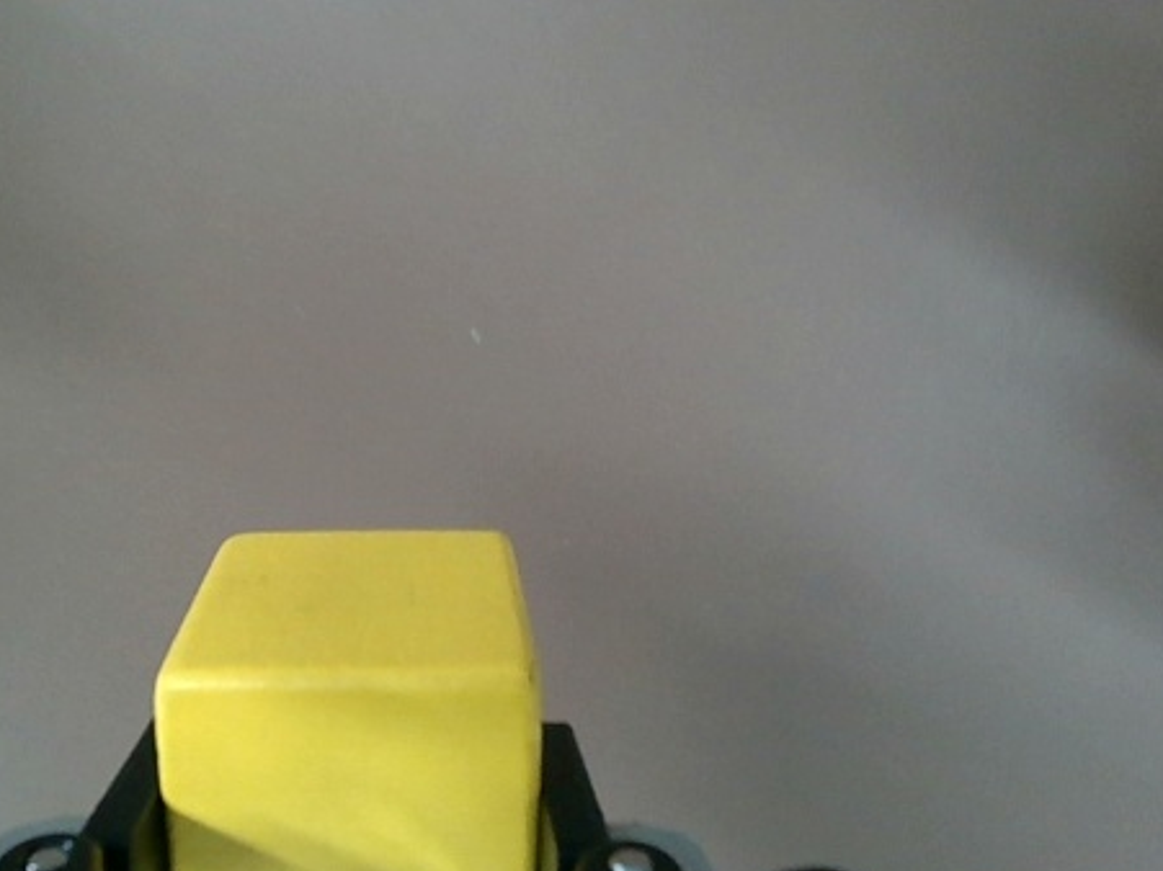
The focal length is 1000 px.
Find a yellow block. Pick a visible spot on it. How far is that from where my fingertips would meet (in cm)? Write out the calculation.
Where the fingertips would meet: at (368, 776), depth: about 16.4 cm
Yellow block: at (344, 694), depth: about 12.9 cm
Forward = object depth - fingertip depth = 12.9 - 16.4 = -3.5 cm
Right of the fingertips: about -0.1 cm
Down from the fingertips: about -2.3 cm
Straight-line distance = sqrt(forward^2 + right^2 + down^2) = sqrt((-3.5)^2 + (-0.1)^2 + (-2.3)^2) = 4.2 cm
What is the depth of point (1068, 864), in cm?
46.4
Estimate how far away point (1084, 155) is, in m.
0.392
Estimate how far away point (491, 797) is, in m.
0.132
